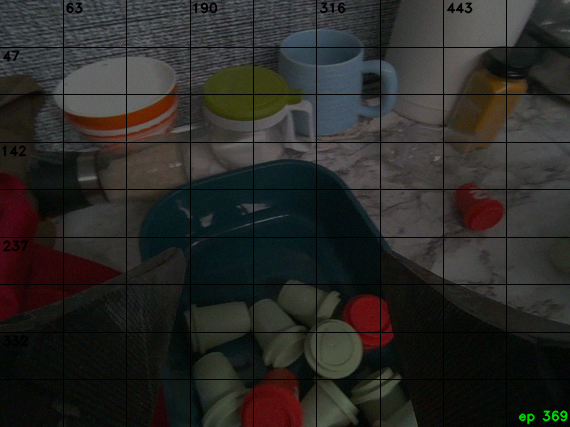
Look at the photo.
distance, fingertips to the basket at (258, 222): 0.177 metres
